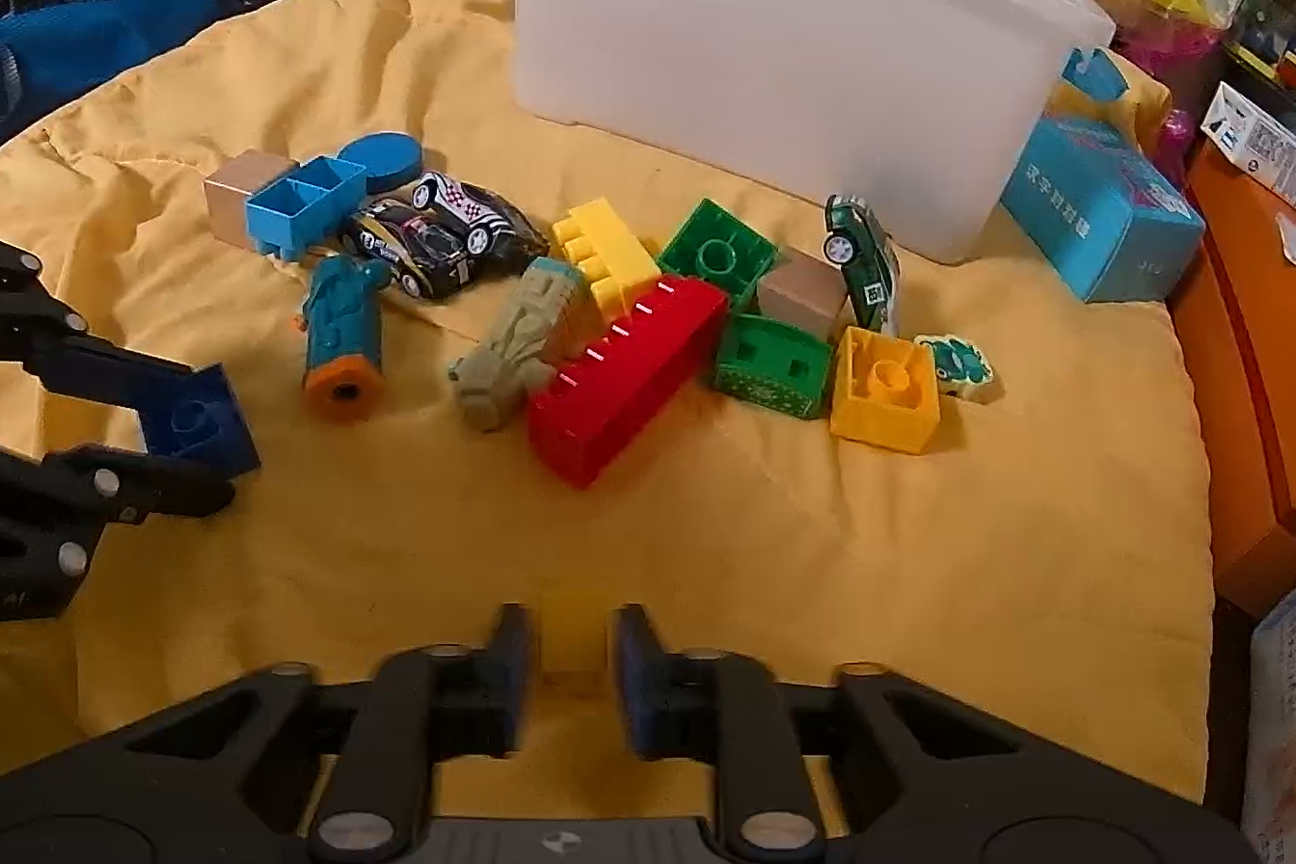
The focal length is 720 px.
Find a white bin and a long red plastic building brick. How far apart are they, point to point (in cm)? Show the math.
White bin: at (813, 38), depth: about 23.7 cm
Long red plastic building brick: at (605, 394), depth: about 19.2 cm
Difference across the image: about 17.0 cm
Depth difference = 23.7 - 19.2 = 4.5 cm
Straight-line distance = sqrt(difference across the image^2 + depth difference^2) = sqrt(17.0^2 + 4.5^2) = 17.6 cm
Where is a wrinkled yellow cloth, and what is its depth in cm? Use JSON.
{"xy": [1027, 569], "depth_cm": 18.7}
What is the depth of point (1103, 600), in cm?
17.9
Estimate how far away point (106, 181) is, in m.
0.268
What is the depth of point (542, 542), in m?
0.189
